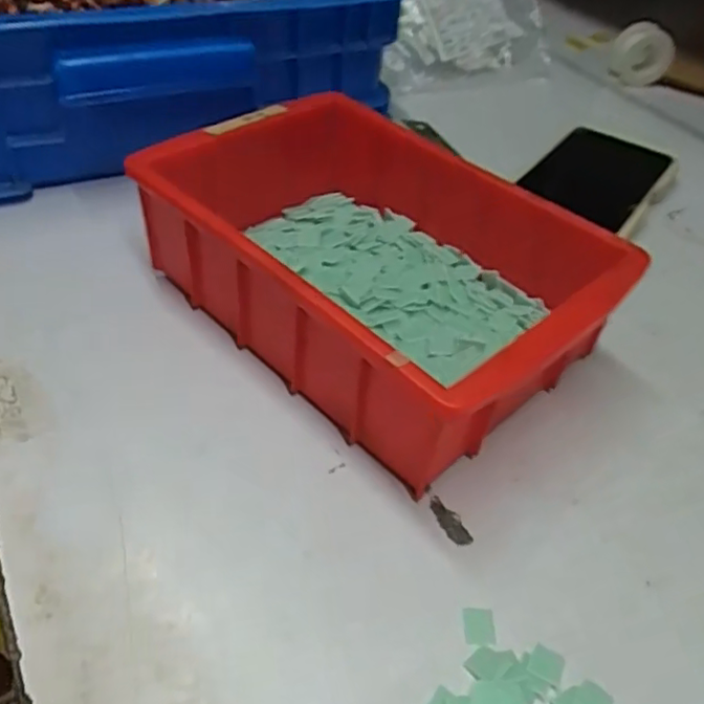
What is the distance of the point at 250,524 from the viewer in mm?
248

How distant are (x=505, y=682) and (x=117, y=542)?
139 millimetres

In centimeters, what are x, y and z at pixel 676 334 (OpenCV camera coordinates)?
(16.6, -0.9, 34.4)

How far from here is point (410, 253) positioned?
34.6 cm

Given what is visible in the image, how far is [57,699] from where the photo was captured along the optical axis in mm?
199

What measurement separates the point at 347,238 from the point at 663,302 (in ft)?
0.571

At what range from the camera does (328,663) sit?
21.4 centimetres

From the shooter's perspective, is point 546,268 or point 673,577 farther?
point 546,268

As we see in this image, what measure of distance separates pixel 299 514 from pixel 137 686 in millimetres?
77

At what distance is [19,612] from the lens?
0.712ft

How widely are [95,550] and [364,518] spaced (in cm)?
9.6

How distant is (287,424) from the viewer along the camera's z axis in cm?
28.0

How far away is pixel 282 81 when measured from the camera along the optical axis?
397mm

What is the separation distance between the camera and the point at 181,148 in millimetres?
313

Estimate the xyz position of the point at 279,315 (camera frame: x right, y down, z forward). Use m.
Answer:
(-0.029, -0.014, 0.266)

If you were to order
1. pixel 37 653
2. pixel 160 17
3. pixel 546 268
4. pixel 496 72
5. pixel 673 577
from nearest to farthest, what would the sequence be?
pixel 37 653 < pixel 673 577 < pixel 546 268 < pixel 160 17 < pixel 496 72

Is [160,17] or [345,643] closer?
[345,643]

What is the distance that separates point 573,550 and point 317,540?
9.4 centimetres

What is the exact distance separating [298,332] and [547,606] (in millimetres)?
133

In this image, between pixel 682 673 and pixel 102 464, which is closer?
pixel 682 673

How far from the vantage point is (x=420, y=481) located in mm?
256

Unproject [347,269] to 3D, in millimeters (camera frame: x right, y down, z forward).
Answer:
(-2, -41, 336)

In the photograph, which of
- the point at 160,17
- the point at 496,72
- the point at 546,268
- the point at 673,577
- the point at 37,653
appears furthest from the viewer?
the point at 496,72
